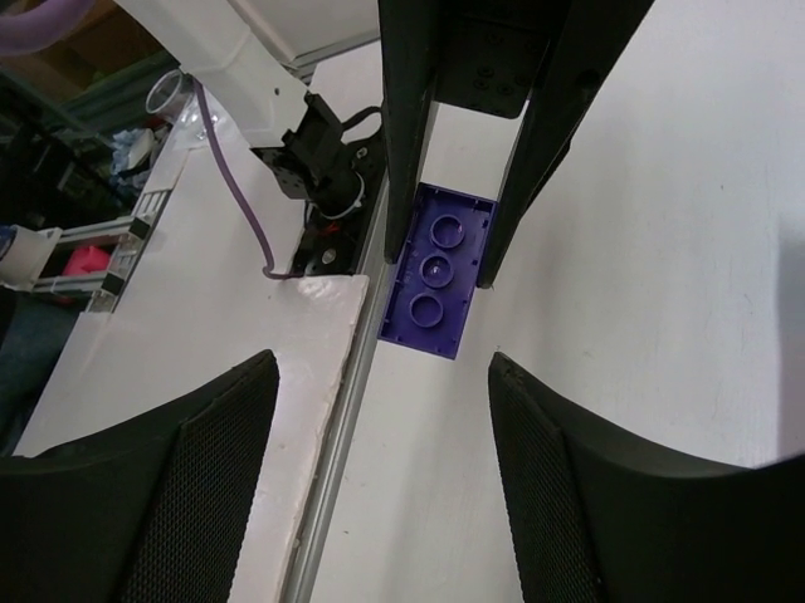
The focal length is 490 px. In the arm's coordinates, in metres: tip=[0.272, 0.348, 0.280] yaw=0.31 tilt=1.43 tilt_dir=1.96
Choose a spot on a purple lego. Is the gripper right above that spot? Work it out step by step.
Purple lego: at (440, 258)
Going straight down, the gripper lands at: (567, 494)
Offset right in the picture ≈ 0.009 m (measured parallel to the ground, though from here the point appears left of the landing spot)
Offset up in the picture ≈ 0.053 m
Picture right, in the arm's axes = (cos(yaw), sin(yaw)) = (cos(0.31), sin(0.31)) = (0.952, 0.305)
Picture up, in the arm's axes = (-sin(yaw), cos(yaw)) = (-0.305, 0.952)
Move = offset right · picture right + offset up · picture up = 0.009 · (0.952, 0.305) + 0.053 · (-0.305, 0.952) = (-0.008, 0.053) m
Target = tip + move = (0.272, 0.348) + (-0.008, 0.053) = (0.264, 0.401) m
Distance to move = √((-0.008)² + 0.053²) = 0.054 m
Lined up (within 0.02 m)? 0.054 ≥ 0.02, so no
